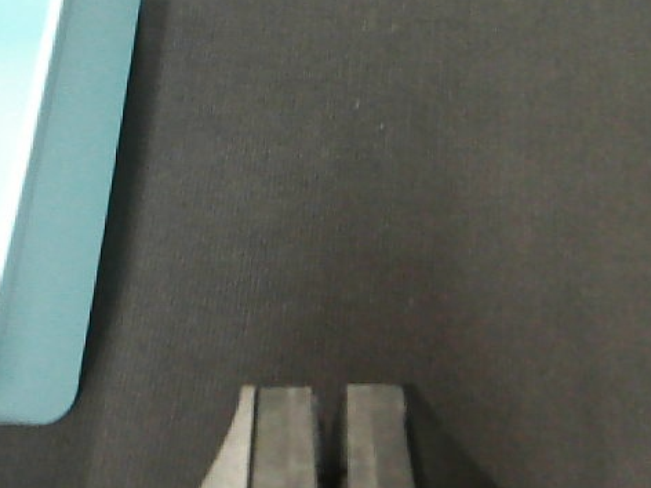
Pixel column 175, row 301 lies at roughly 29.2 centimetres from the camera.
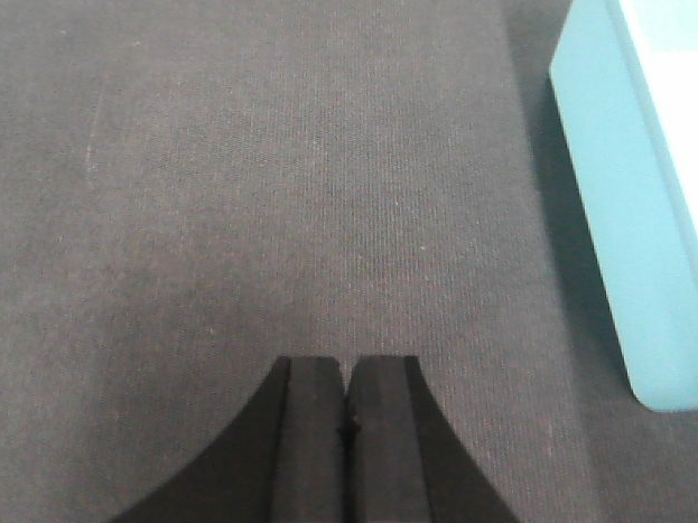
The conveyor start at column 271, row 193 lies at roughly 32.8 centimetres from the camera.
